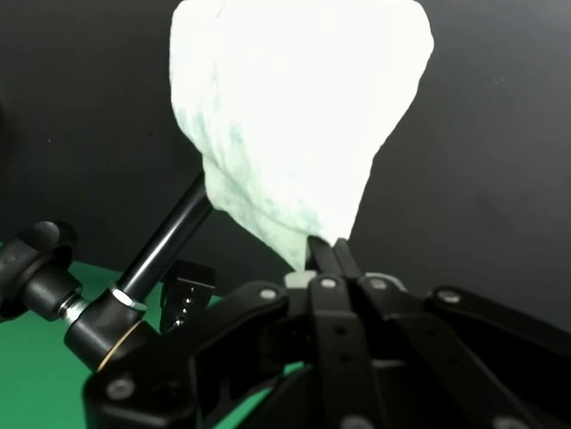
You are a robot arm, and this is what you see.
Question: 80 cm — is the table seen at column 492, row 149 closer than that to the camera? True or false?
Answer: True.

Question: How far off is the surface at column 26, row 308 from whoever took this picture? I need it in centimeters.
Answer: That's 26 cm.

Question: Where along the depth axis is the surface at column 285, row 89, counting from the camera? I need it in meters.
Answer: The depth is 0.17 m.

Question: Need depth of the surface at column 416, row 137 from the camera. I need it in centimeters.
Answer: The depth is 46 cm.

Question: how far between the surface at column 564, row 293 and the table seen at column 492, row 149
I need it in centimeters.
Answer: About 26 cm.

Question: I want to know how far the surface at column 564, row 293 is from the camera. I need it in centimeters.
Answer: Maybe 61 cm.

